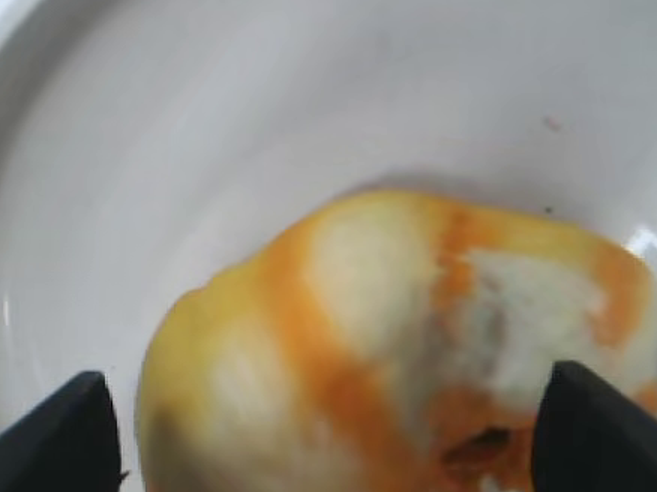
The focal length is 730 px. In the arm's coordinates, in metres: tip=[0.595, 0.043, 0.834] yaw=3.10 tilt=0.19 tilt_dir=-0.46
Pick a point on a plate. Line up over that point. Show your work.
Plate: pixel (35, 165)
Going straight down, the gripper lands at: (329, 428)
Error right in the image ≈ -0.067 m
Error up in the image ≈ 0.034 m
Image right, in the arm's axes = (cos(yaw), sin(yaw)) = (cos(3.10), sin(3.10)) = (-0.999, 0.042)
Image up, in the arm's axes = (-sin(yaw), cos(yaw)) = (-0.042, -0.999)
Move = error right * image right + error up * image up = -0.067 * (-0.999, 0.042) + 0.034 * (-0.042, -0.999) = (0.066, -0.037) m
New position = tip + move = (0.595, 0.043) + (0.066, -0.037) = (0.661, 0.006) m
Distance to move = sqrt(0.066^2 + (-0.037)^2) = 0.076 m
Lined up before the move (within 0.02 m)? 0.076 >= 0.02, so no
